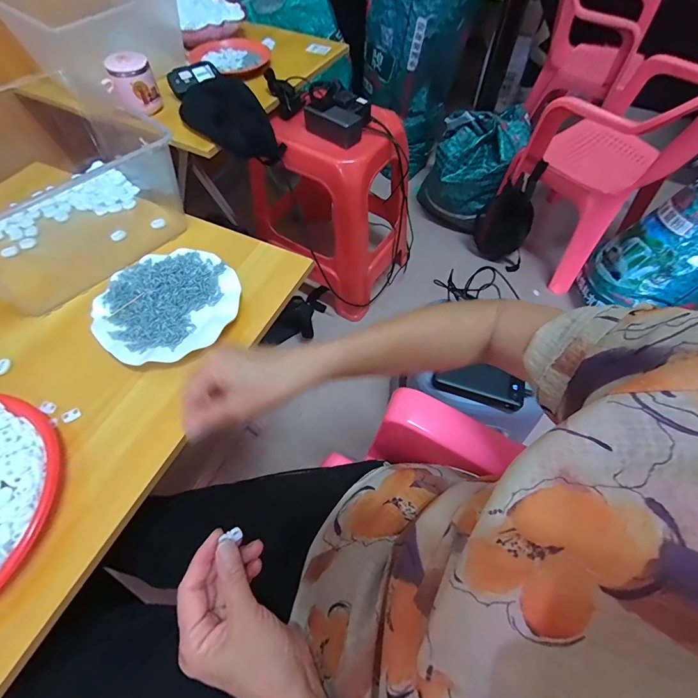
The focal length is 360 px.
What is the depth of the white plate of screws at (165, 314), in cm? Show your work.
Edges: (91, 310), (239, 309)
Real size ≈ 20.2 cm
Size in pixels = √((239 - 91)² + (310 - 309)²) = 148 px
Depth = focal length · real size / size in pixels = 360 · 20.2 / 148 = 49.1 cm
